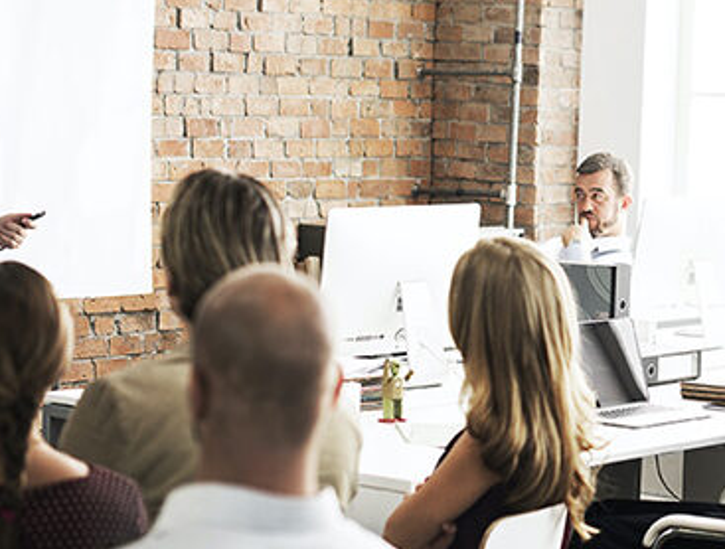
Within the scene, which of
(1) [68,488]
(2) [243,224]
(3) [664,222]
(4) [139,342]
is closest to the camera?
(1) [68,488]

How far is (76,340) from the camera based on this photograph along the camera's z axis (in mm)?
6738

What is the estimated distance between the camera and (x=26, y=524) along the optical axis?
7.42 feet

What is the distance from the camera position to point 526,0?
7907 millimetres

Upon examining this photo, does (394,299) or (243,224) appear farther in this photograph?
(394,299)

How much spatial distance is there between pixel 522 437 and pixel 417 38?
16.9 feet

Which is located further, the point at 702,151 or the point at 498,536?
the point at 702,151

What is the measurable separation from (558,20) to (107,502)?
5.92 metres

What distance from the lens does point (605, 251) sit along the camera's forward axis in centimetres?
641

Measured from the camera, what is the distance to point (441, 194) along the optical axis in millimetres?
8250

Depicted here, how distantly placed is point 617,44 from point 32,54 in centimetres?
297

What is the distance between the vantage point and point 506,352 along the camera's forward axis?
317 cm

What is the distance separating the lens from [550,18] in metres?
7.88

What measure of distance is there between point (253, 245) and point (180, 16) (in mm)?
4385

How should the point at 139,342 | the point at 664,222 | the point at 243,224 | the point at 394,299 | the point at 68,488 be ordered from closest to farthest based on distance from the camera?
the point at 68,488
the point at 243,224
the point at 394,299
the point at 664,222
the point at 139,342

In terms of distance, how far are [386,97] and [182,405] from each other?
545 cm

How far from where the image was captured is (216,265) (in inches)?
109

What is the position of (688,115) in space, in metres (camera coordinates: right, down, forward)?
(1.46, -0.71, 8.16)

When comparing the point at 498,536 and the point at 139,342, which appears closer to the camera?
the point at 498,536

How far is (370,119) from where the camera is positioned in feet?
26.1

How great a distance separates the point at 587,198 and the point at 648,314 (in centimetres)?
74

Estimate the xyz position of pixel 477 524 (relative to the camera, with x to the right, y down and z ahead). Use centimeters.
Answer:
(20, 45, 325)

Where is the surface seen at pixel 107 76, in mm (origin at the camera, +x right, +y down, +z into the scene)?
(-890, -693, 6288)
